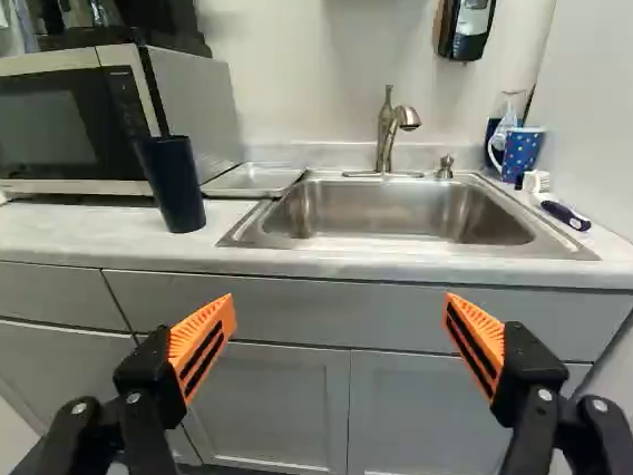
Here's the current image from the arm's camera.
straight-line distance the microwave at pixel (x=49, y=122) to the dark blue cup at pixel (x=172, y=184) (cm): 36.6
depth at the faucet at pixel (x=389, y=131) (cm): 72.7
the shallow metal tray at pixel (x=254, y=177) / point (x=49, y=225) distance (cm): 45.6
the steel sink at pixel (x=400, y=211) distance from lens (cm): 80.9
